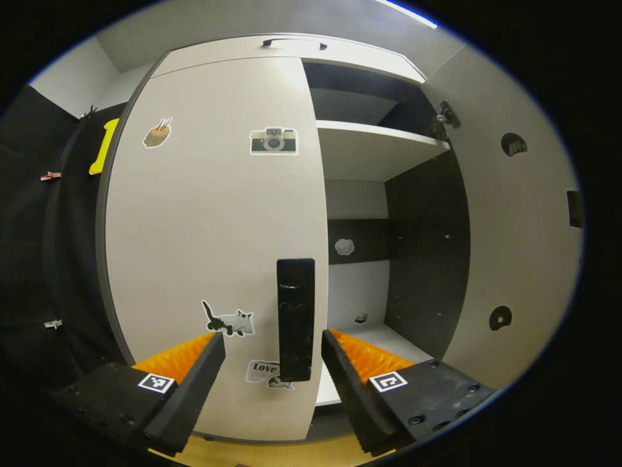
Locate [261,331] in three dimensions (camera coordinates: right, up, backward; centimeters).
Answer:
(-4.5, -11.1, -18.1)

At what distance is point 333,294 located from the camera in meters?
0.50

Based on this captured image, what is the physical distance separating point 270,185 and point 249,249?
0.07 metres

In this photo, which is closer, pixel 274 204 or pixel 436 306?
pixel 274 204

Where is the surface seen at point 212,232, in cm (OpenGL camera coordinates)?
(-9.0, 0.1, -17.5)

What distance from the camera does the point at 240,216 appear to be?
0.18 meters

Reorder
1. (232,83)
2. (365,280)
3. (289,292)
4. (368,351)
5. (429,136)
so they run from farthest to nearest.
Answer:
1. (365,280)
2. (429,136)
3. (232,83)
4. (289,292)
5. (368,351)

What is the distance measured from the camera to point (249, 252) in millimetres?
181

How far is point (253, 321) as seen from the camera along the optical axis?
7.09 inches

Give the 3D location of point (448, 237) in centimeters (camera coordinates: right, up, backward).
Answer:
(24.6, -0.7, -30.8)

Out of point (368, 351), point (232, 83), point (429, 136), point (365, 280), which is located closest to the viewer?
point (368, 351)

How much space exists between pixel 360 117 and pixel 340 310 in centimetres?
55.3

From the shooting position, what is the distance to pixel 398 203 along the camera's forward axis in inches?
18.49

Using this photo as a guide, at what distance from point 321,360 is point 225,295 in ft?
0.43

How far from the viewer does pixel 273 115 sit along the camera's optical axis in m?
0.19

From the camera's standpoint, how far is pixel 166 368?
67 mm

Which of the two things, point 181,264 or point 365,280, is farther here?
point 365,280

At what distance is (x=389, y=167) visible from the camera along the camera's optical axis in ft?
1.31

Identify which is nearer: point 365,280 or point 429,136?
point 429,136

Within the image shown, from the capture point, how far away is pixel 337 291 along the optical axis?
0.51m

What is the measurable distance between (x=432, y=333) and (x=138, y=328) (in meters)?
0.49

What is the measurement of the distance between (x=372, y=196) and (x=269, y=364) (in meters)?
0.48

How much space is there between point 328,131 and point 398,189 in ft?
0.93
